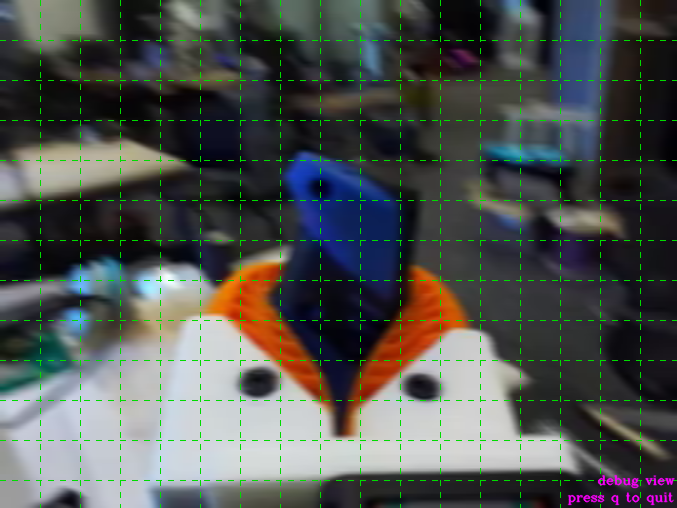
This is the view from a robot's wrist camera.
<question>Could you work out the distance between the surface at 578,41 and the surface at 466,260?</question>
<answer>about 197 cm</answer>
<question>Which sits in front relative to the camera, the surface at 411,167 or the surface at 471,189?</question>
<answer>the surface at 471,189</answer>
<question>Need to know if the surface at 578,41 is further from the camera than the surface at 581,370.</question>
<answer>yes</answer>
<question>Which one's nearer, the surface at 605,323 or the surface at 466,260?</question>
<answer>the surface at 605,323</answer>
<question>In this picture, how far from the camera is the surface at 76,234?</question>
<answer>about 258 cm</answer>
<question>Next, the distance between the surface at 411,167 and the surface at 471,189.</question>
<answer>about 185 cm</answer>
